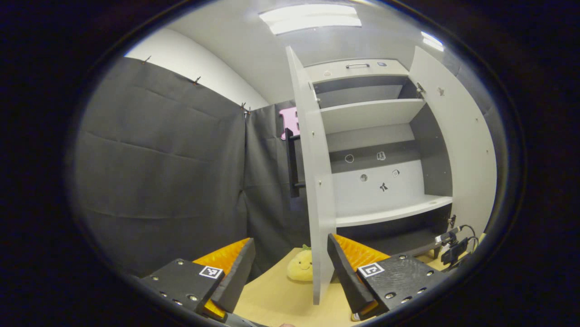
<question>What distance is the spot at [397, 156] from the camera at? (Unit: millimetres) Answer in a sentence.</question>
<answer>The spot at [397, 156] is at a depth of 593 millimetres.</answer>
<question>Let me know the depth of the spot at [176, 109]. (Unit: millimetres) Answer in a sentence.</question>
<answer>The distance between the lens and the spot at [176, 109] is 758 millimetres.</answer>
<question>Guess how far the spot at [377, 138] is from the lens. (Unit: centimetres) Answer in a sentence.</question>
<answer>The spot at [377, 138] has a depth from the camera of 64.7 centimetres.</answer>
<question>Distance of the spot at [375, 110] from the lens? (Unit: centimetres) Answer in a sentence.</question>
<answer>The camera is separated from the spot at [375, 110] by 51.3 centimetres.</answer>
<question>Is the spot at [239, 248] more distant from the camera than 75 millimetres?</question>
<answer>Yes.</answer>
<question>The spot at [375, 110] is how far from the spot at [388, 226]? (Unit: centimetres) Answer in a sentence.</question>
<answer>Measured point to point, the spot at [388, 226] and the spot at [375, 110] are 63.8 centimetres apart.</answer>
